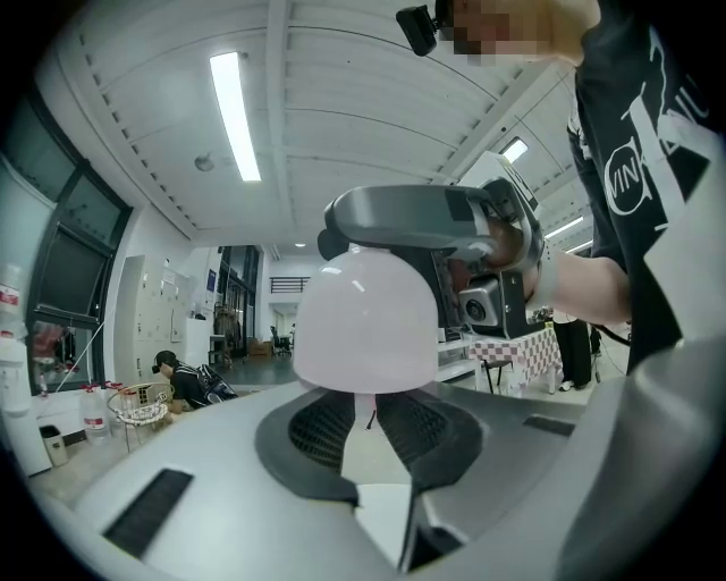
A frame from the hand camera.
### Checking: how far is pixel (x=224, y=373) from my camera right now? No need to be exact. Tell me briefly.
Relative to the camera, pixel (x=224, y=373) sits at a depth of 258 cm.

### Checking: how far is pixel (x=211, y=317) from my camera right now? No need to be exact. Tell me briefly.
Relative to the camera, pixel (x=211, y=317) sits at a depth of 296 cm.

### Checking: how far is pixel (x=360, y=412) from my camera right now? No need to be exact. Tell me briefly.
Relative to the camera, pixel (x=360, y=412) sits at a depth of 184 cm.

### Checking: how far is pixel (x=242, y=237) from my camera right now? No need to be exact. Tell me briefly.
Relative to the camera, pixel (x=242, y=237) sits at a depth of 260 cm.

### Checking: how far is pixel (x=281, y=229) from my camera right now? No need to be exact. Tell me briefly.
Relative to the camera, pixel (x=281, y=229) sits at a depth of 279 cm.

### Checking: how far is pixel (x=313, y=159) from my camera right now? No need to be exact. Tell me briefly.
Relative to the camera, pixel (x=313, y=159) sits at a depth of 163 cm.

